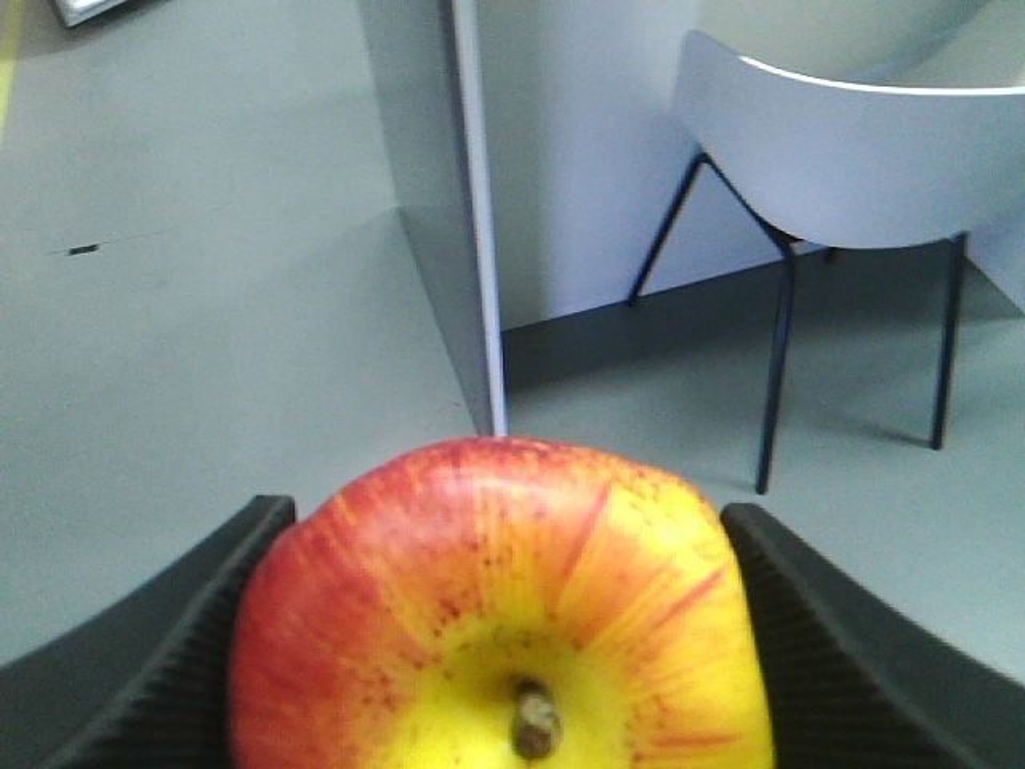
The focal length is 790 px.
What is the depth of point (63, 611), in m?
1.302
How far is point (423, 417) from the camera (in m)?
1.518
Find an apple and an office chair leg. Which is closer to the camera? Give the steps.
Apple: at (500, 601), depth ≈ 9.4 cm
Office chair leg: at (955, 273), depth ≈ 127.3 cm
Comparison: 9.4 < 127.3
Closer to the camera: apple
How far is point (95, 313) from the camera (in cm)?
173.1
